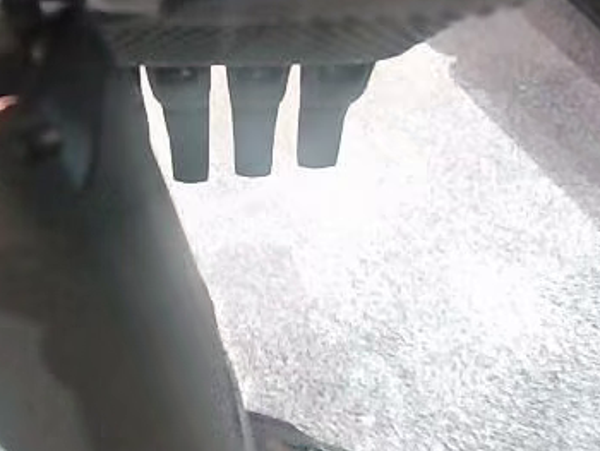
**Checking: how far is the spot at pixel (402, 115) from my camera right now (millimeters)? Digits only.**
660

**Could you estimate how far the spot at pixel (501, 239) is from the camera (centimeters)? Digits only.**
62

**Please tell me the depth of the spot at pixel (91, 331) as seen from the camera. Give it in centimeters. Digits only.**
6

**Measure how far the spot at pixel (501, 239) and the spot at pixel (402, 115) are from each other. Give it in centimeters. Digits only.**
18

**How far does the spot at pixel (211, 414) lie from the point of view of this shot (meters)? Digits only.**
0.08

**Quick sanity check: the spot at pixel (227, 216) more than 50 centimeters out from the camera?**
Yes.

